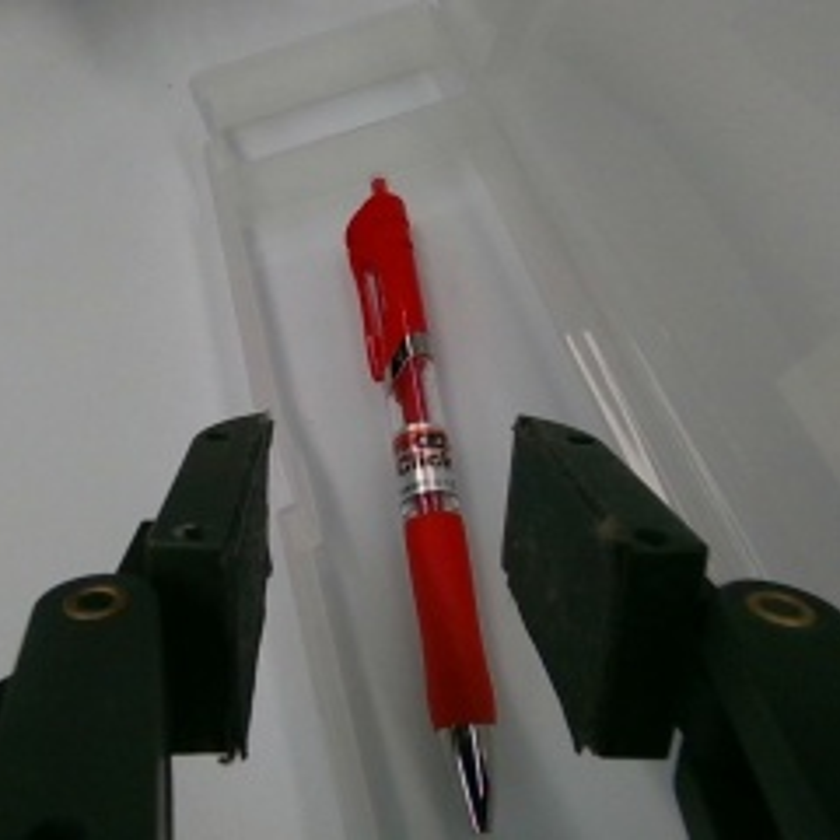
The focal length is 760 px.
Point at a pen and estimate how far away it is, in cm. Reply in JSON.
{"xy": [379, 239], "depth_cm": 18.8}
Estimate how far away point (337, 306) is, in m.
0.192
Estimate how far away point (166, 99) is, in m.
0.246
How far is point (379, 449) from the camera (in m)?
0.170
